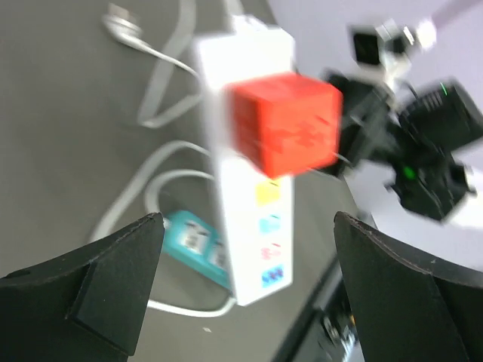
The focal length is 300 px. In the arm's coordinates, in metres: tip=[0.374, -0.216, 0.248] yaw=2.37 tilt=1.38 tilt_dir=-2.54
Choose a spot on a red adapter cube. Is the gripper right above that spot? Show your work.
Red adapter cube: at (285, 115)
Where the gripper would land: (92, 265)
Error right in the image: about 0.027 m
Error up in the image: about 0.075 m
Image right, in the arm's axes = (cos(yaw), sin(yaw)) = (cos(2.37), sin(2.37)) = (-0.717, 0.697)
Image up, in the arm's axes = (-sin(yaw), cos(yaw)) = (-0.697, -0.717)
Move = error right * image right + error up * image up = 0.027 * (-0.717, 0.697) + 0.075 * (-0.697, -0.717) = (-0.072, -0.035) m
Target = tip + move = (0.374, -0.216) + (-0.072, -0.035) = (0.302, -0.251) m
Distance to move = sqrt((-0.072)^2 + (-0.035)^2) = 0.080 m
Lined up (within 0.02 m)? 0.080 >= 0.02, so no
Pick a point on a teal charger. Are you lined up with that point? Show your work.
Teal charger: at (192, 241)
Where the gripper would land: (92, 265)
Error right in the image: about 0.099 m
Error up in the image: about 0.036 m
Image right, in the arm's axes = (cos(yaw), sin(yaw)) = (cos(2.37), sin(2.37)) = (-0.717, 0.697)
Image up, in the arm's axes = (-sin(yaw), cos(yaw)) = (-0.697, -0.717)
Move = error right * image right + error up * image up = 0.099 * (-0.717, 0.697) + 0.036 * (-0.697, -0.717) = (-0.096, 0.043) m
Target = tip + move = (0.374, -0.216) + (-0.096, 0.043) = (0.278, -0.173) m
Distance to move = sqrt((-0.096)^2 + 0.043^2) = 0.105 m
Lined up (within 0.02 m)? 0.105 >= 0.02, so no
